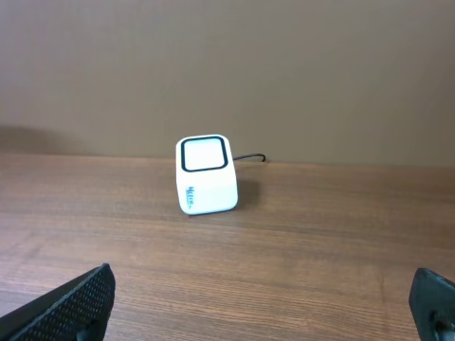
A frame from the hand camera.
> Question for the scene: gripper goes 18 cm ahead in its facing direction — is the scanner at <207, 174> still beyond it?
Yes
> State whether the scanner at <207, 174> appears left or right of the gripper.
Left
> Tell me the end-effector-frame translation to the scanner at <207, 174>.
8.4 cm left; 12.5 cm down; 33.9 cm forward
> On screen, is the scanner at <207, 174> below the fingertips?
No
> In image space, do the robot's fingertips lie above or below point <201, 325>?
Above
